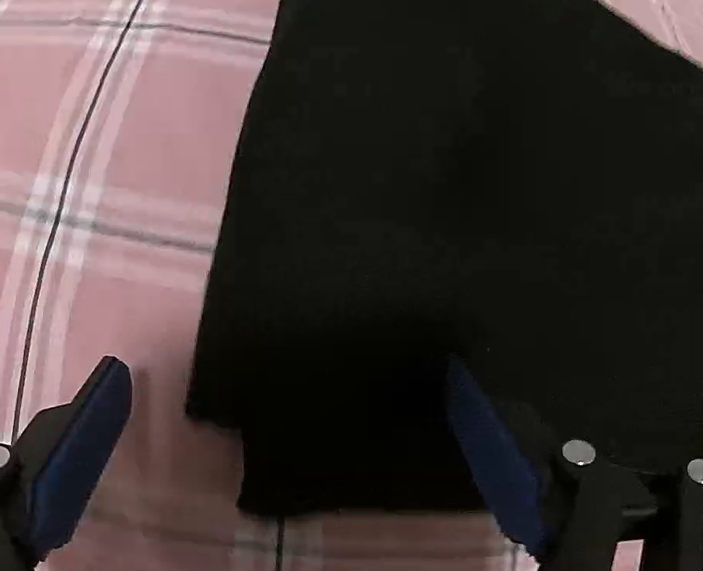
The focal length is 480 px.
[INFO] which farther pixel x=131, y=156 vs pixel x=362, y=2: Pixel x=362, y=2
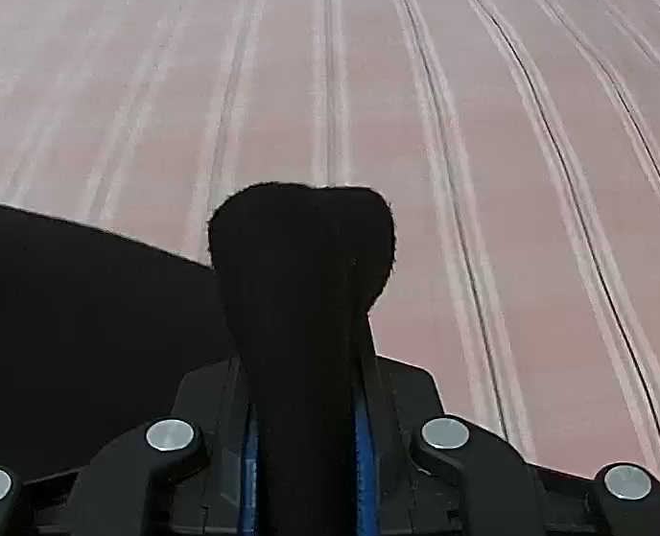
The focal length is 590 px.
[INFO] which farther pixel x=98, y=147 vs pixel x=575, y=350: Pixel x=98, y=147
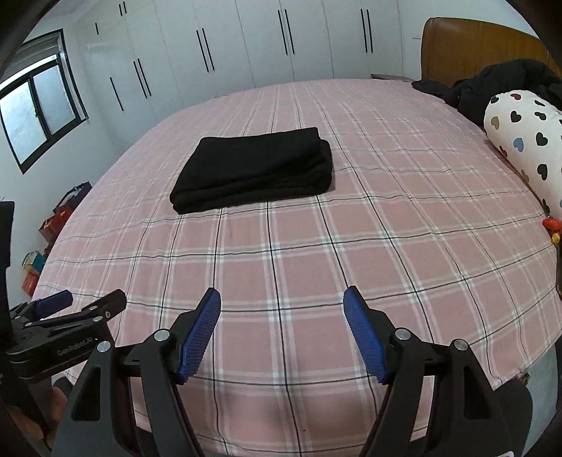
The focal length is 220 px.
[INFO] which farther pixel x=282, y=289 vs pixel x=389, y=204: Pixel x=389, y=204
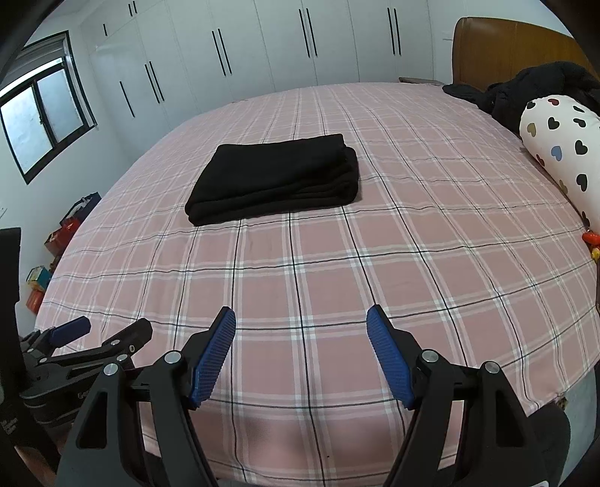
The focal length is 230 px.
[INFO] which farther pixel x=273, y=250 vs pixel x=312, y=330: Pixel x=273, y=250
